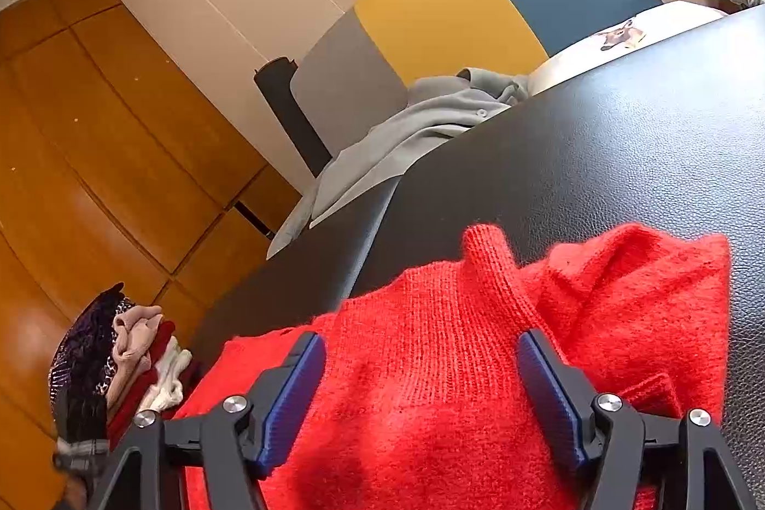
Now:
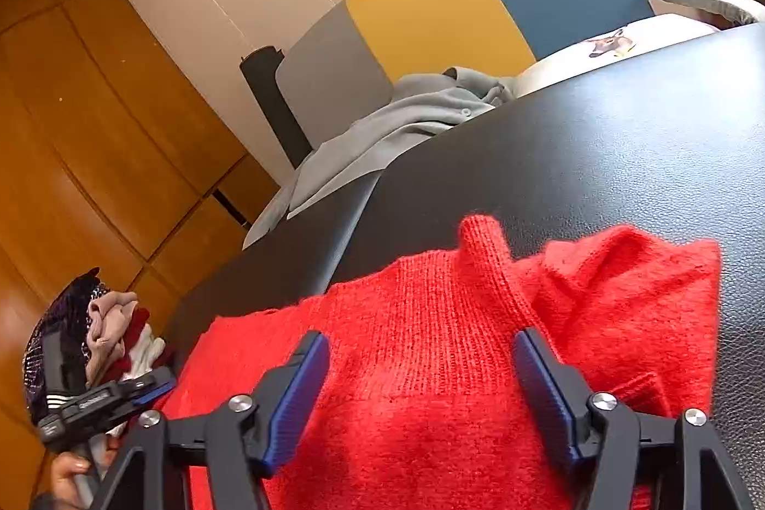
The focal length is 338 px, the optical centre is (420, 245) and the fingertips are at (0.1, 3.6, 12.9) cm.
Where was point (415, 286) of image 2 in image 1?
[421, 297]
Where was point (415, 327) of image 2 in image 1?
[424, 338]
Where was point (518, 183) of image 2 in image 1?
[535, 184]
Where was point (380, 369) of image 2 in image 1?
[391, 381]
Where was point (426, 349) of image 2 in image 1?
[434, 358]
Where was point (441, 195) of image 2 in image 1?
[460, 198]
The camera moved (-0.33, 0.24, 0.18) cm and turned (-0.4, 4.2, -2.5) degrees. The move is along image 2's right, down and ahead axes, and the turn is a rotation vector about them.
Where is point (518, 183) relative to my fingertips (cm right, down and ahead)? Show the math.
In image 1: (535, 184)
Lens distortion: small
With the camera's turn undone = (535, 184) rotated by (0.4, -4.2, 2.5) degrees = (511, 187)
Shift in x = 511 - 518 = -7 px, too small to triangulate
Depth by eye ≈ 23.7 cm
Right of the camera ≈ 7.2 cm
Down from the camera ≈ -4.5 cm
Offset = (right, down, depth) - fingertips = (7.2, -4.5, 23.7) - (0.1, 3.6, 12.9) = (7.1, -8.1, 10.8) cm
Between the fingers? no
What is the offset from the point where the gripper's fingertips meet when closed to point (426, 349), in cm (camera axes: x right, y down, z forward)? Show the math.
In image 1: (434, 358)
Lens distortion: too large to triangulate
Depth by eye ≈ 12.7 cm
Right of the camera ≈ 0.2 cm
Down from the camera ≈ 4.1 cm
Offset = (right, down, depth) - fingertips = (0.2, 4.1, 12.7) - (0.1, 3.6, 12.9) = (0.1, 0.5, -0.2) cm
Between the fingers? yes
